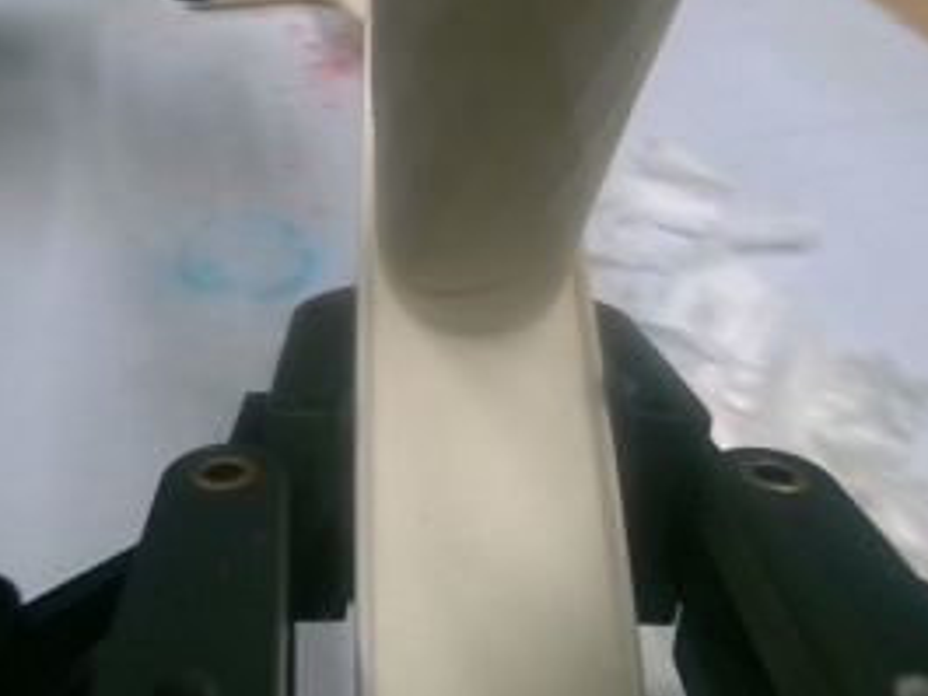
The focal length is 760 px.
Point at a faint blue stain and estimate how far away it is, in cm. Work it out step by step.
Location: (246, 257)
Edges: (180, 247), (316, 260)
Size in pixels = √((316 − 180)² + (260 − 247)²) = 137 px
Physical size ≈ 5.0 cm
Depth = focal length × physical size / size in pixels = 760 × 5.0 / 137 = 27.7 cm
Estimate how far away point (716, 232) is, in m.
0.30
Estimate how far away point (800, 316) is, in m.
0.28
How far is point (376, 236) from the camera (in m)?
0.10
